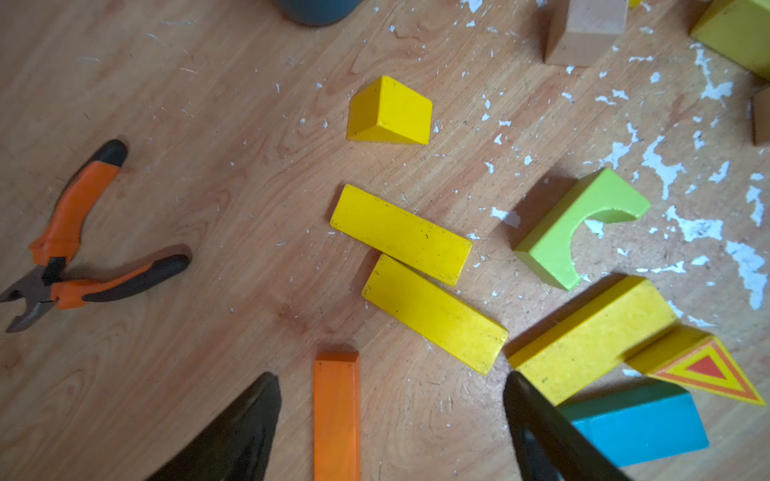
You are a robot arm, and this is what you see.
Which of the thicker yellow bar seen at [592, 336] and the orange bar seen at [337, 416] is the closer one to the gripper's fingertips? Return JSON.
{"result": "orange bar"}
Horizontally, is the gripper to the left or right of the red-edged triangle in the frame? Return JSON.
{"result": "left"}
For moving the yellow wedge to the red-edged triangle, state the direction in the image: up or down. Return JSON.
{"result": "down"}
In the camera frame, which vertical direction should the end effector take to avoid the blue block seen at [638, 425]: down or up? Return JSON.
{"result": "up"}
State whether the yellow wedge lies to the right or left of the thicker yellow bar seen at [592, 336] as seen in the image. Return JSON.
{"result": "left"}
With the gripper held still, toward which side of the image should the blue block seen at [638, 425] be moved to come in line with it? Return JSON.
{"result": "left"}
